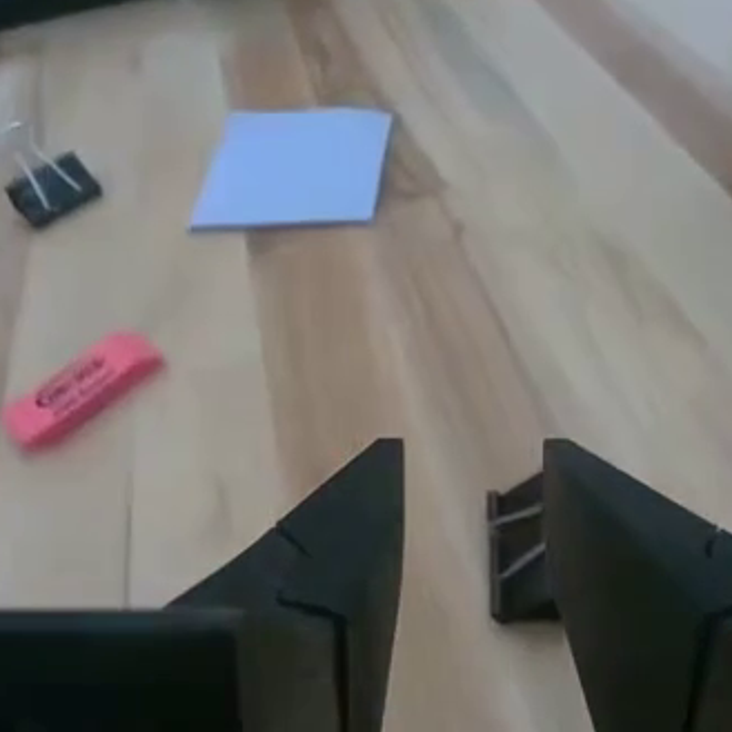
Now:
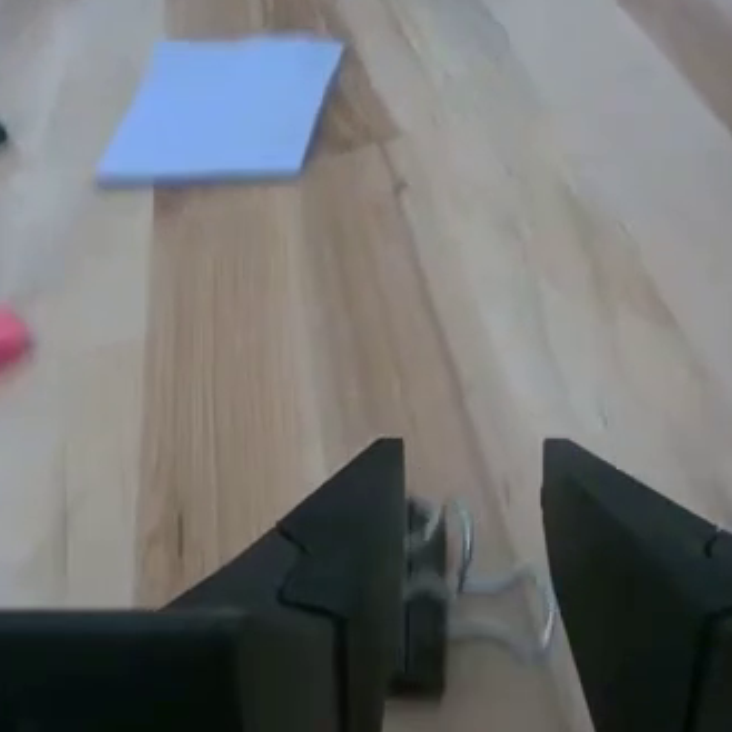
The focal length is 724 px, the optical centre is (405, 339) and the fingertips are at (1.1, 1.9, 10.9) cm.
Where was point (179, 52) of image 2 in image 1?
[248, 121]
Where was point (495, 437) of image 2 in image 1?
[571, 429]
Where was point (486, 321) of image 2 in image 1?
[547, 337]
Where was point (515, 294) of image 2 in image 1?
[566, 314]
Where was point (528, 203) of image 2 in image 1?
[564, 240]
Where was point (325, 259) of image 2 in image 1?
[406, 288]
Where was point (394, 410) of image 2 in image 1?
[486, 409]
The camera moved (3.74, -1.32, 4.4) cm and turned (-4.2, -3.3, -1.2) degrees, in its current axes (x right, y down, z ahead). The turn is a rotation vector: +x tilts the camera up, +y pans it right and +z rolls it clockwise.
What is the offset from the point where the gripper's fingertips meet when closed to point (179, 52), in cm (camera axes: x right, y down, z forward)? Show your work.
Same point in image 1: (248, 121)
Lens distortion: small
Corrected for the turn = (248, 121) rotated by (4.2, 3.3, 1.2) degrees = (293, 62)
Disparity in x = 293 − 179 = 114 px
Pixels from centre = 293 − 405 = -112 px
Depth = (focal length × move right − pixels from centre × move ahead) / disparity = (724 × 3.74 − (-112) × 4.4) / 114 = (2707.76 − (-492.8)) / 114 = 3200.56 / 114 = 28.1 cm
Right of the camera = (x − centre x) × depth / focal length = (179 − 405) × 28.1 / 724 = -8.8 cm
Down from the camera = (y − centre y) × depth / focal length = (52 − 339) × 28.1 / 724 = -11.1 cm
Offset = (right, down, depth) − fingertips = (-8.8, -11.1, 28.1) − (1.1, 1.9, 10.9) = (-9.9, -13.0, 17.2) cm
Between the fingers? no
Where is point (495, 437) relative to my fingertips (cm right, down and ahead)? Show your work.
Same point in image 1: (571, 429)
Lens distortion: small
Corrected for the turn = (571, 429) rotated by (4.2, 3.3, 1.2) degrees = (613, 380)
Disparity in x = 613 − 495 = 118 px
Pixels from centre = 613 − 405 = 208 px
Depth = (focal length × move right − pixels from centre × move ahead) / disparity = (724 × 3.74 − 208 × 4.4) / 118 = (2707.76 − 915.2) / 118 = 1792.56 / 118 = 15.2 cm
Right of the camera = (x − centre x) × depth / focal length = (495 − 405) × 15.2 / 724 = 1.9 cm
Down from the camera = (y − centre y) × depth / focal length = (437 − 339) × 15.2 / 724 = 2.1 cm
Offset = (right, down, depth) − fingertips = (1.9, 2.1, 15.2) − (1.1, 1.9, 10.9) = (0.8, 0.2, 4.3) cm
Between the fingers? no
